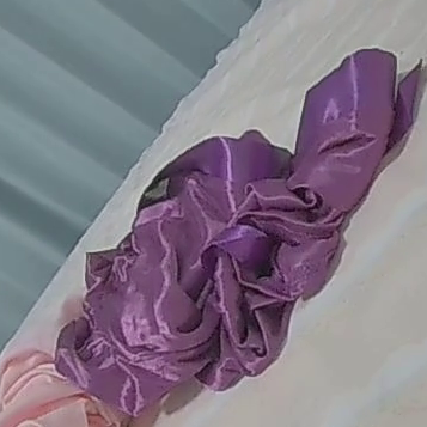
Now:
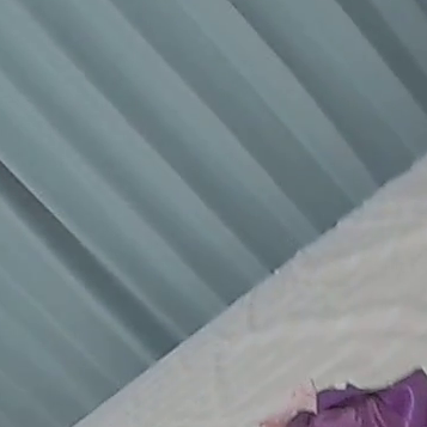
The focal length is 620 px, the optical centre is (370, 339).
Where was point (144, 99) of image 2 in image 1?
out of view
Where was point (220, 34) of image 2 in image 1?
out of view
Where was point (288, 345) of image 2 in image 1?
hidden
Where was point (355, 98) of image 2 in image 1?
out of view
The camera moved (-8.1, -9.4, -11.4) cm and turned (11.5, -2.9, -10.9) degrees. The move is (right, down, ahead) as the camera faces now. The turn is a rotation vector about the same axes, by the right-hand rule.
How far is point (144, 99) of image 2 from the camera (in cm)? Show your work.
Same point in image 1: out of view, so can't triangulate
Estimated depth ≈ 154.7 cm
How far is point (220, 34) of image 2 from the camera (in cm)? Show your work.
Same point in image 1: out of view, so can't triangulate
Estimated depth ≈ 145.4 cm
